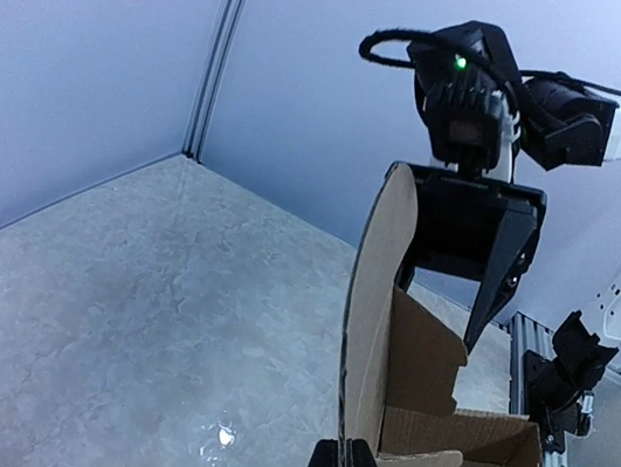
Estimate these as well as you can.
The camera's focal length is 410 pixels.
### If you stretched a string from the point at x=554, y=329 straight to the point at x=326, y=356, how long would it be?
508 mm

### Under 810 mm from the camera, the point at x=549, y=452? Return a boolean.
true

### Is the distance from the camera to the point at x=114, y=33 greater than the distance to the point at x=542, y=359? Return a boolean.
false

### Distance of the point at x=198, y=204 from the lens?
660 mm

